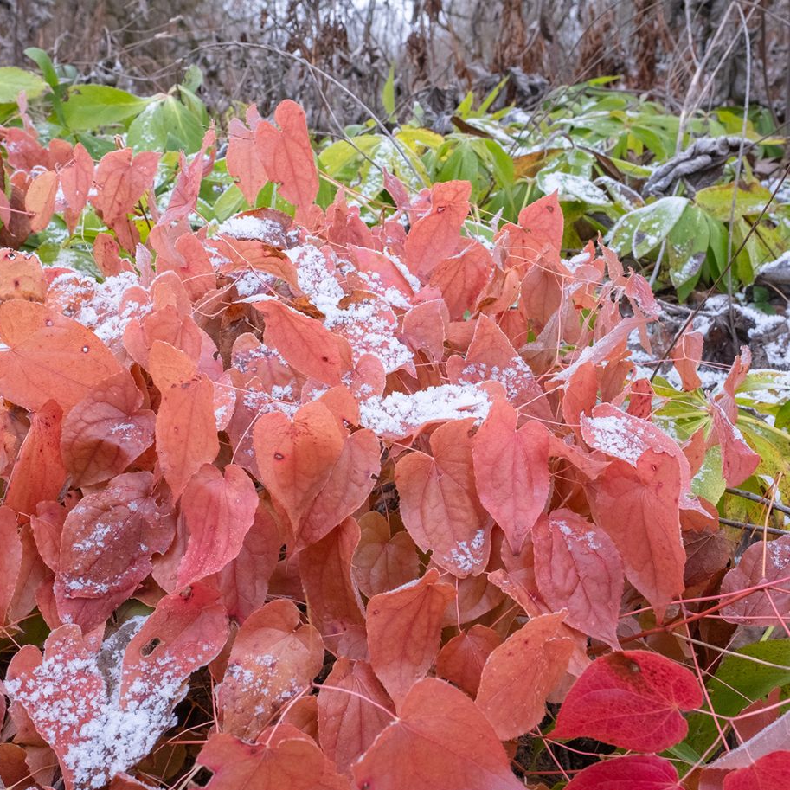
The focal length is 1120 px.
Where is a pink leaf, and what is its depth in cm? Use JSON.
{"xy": [630, 702], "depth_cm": 38.2}
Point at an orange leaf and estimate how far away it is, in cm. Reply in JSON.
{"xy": [436, 753], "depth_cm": 35.1}
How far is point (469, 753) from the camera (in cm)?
35.0
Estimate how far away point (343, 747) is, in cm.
39.2
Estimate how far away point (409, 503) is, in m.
0.422
